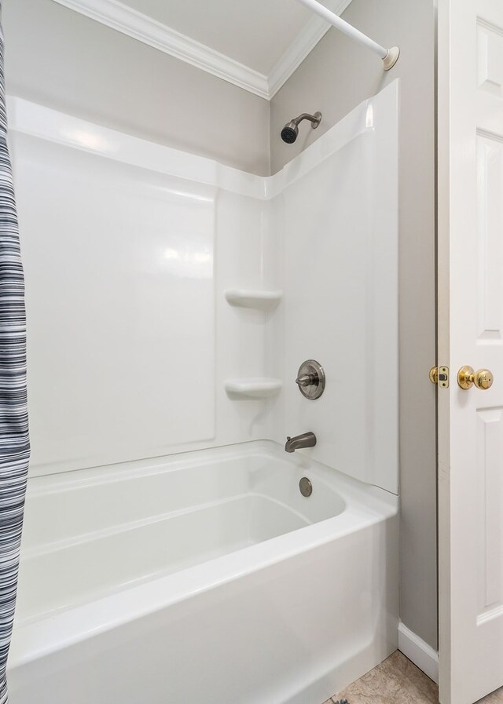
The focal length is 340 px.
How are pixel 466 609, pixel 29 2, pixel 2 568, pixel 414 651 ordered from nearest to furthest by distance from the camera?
pixel 2 568, pixel 466 609, pixel 414 651, pixel 29 2

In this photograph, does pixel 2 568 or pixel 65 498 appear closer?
pixel 2 568

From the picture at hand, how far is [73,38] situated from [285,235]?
3.96 feet

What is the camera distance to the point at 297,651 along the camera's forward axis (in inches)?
37.8

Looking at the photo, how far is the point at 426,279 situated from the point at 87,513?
60.6 inches

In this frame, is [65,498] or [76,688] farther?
[65,498]

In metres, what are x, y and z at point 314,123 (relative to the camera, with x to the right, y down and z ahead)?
(0.29, -1.03, 1.53)

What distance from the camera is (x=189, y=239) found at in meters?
1.63

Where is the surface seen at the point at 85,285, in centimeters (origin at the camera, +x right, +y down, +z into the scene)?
(-69, -28, 141)

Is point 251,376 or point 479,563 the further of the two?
point 251,376

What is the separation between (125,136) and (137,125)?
115 millimetres

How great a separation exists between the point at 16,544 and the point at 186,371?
3.41 ft

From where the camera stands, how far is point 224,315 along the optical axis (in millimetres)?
1751

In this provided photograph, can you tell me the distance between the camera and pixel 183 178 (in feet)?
5.29

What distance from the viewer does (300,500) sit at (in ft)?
5.02

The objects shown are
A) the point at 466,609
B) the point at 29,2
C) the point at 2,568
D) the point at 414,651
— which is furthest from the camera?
the point at 29,2

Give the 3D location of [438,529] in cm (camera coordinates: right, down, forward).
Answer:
(56, 53, 101)

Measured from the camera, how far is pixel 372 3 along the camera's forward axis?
49.5 inches

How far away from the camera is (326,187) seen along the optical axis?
1453mm

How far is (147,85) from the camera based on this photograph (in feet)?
5.16

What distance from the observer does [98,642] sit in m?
0.70

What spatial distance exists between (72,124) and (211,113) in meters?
0.70

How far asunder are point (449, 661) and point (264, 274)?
5.43ft
